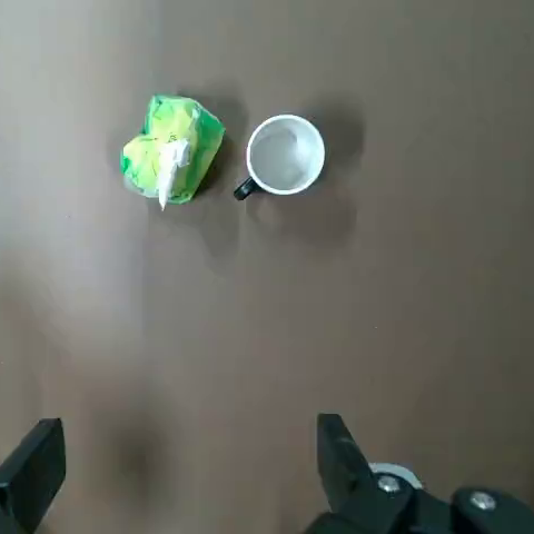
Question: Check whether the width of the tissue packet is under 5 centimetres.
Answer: no

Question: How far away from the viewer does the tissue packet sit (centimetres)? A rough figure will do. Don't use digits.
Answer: fifty-three centimetres

